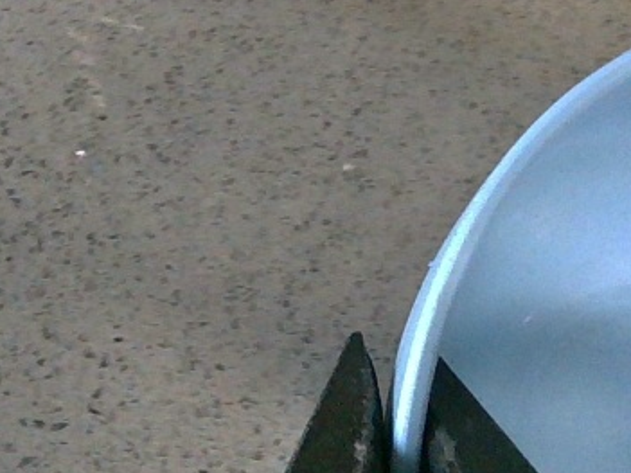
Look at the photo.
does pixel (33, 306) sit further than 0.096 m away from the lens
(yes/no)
yes
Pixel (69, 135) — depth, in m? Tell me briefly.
The camera is separated from pixel (69, 135) by 0.216 m.
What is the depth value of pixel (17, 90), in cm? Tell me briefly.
Pixel (17, 90) lies at roughly 21.8 cm from the camera.
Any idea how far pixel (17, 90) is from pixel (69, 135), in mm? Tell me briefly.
The segment joining pixel (17, 90) and pixel (69, 135) has a length of 22 mm.
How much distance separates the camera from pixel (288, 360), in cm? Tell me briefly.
Pixel (288, 360) appears at a camera distance of 20.4 cm.
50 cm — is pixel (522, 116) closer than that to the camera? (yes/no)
yes
